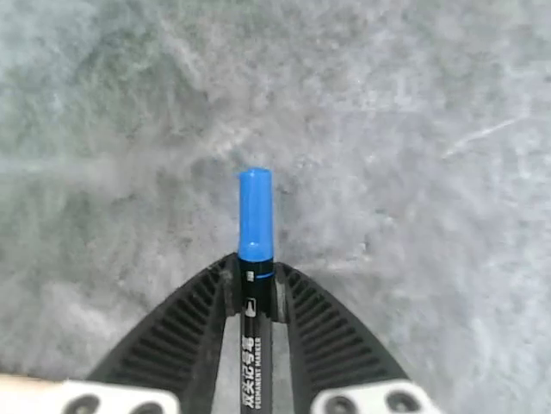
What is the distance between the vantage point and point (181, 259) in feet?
0.451

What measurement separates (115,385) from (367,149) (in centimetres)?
10.9

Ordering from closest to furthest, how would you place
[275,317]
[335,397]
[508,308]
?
1. [335,397]
2. [275,317]
3. [508,308]

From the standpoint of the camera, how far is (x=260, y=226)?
0.394 ft

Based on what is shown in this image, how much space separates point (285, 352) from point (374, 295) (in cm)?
4.2

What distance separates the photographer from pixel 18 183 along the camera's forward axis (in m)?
0.125

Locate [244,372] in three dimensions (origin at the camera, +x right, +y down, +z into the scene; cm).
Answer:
(-1.2, 5.2, 12.3)

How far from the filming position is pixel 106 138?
0.128 meters

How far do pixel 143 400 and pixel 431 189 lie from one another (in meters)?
0.122

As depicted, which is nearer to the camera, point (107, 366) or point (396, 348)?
point (107, 366)

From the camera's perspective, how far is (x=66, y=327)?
134mm

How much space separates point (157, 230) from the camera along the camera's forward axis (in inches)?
5.30

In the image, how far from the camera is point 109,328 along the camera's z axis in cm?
13.6

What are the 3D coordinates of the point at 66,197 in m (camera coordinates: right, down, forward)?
(-0.071, -0.003, 0.128)

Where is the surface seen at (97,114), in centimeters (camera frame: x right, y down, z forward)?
(-6.0, -3.0, 12.6)

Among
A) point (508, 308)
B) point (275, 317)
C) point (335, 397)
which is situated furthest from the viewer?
point (508, 308)

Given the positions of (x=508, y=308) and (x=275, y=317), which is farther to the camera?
(x=508, y=308)

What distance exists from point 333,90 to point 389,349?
10.5 centimetres

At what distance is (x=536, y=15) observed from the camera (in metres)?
0.149

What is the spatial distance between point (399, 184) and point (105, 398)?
11.7cm

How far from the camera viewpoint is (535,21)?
0.149 m

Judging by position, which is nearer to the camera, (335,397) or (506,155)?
(335,397)

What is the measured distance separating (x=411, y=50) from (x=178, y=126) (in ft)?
0.288
